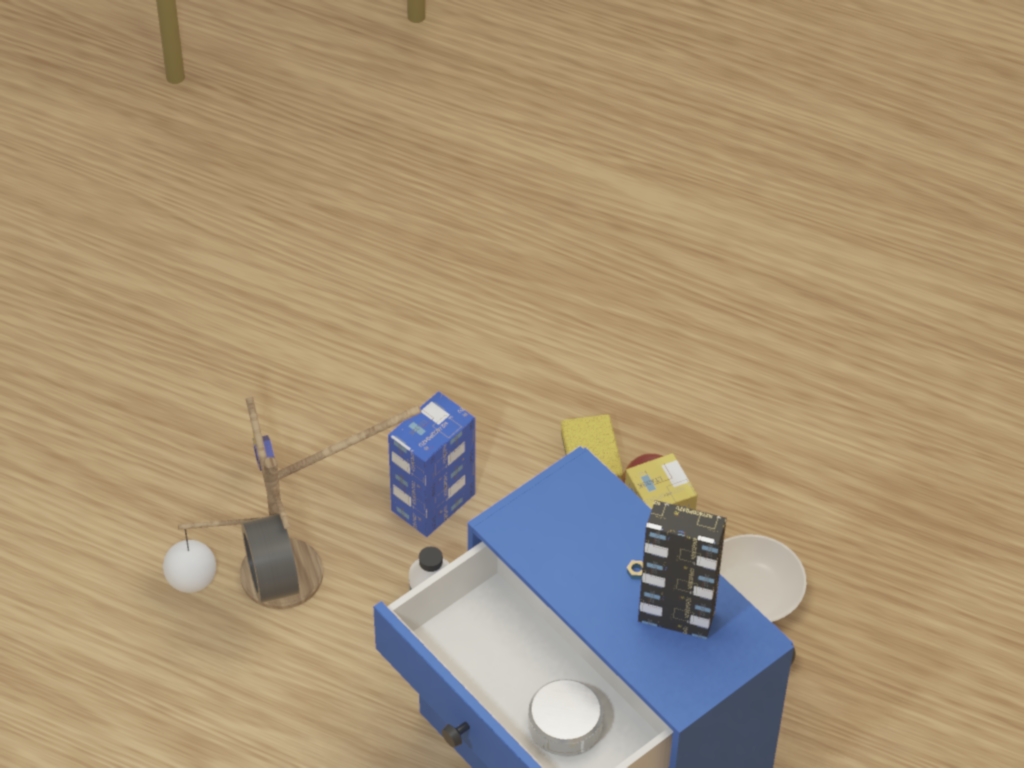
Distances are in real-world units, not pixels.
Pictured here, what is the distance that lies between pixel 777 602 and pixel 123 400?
92.4 cm

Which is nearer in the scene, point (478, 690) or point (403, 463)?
point (478, 690)

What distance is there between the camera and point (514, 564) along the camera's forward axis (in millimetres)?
3104

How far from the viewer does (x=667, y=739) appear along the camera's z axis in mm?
3004

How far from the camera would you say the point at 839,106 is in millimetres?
4002

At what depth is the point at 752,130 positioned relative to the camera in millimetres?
3970

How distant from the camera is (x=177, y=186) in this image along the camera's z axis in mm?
3891

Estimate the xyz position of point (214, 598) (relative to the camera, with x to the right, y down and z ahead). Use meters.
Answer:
(-0.381, 0.275, 3.456)

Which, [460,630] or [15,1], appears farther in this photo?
[15,1]

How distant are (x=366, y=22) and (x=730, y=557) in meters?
1.108

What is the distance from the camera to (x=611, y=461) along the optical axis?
3.564 m

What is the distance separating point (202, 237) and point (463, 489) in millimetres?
597

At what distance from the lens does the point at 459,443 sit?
135.21 inches

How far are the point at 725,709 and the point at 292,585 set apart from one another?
567 mm

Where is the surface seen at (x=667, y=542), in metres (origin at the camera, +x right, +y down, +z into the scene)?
(0.168, 0.171, 2.920)

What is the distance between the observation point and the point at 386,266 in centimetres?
380.2

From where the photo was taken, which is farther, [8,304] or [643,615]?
[8,304]
